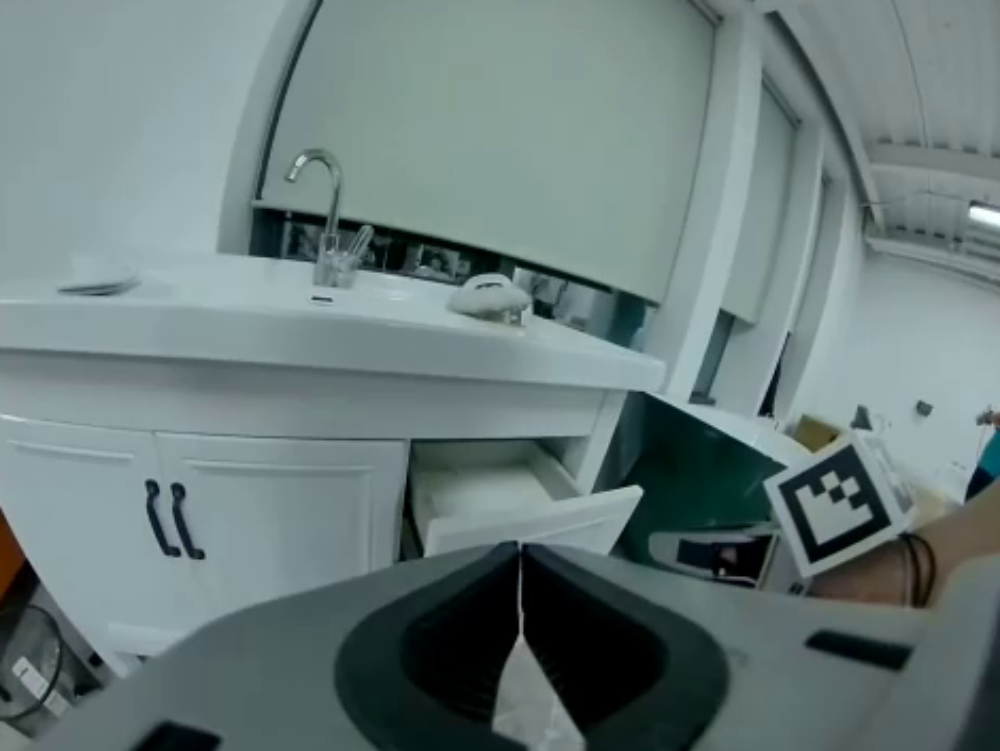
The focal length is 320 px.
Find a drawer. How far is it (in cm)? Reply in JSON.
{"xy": [471, 490], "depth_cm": 50.3}
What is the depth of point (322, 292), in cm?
52.2
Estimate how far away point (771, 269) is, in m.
1.78
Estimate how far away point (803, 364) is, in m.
2.22
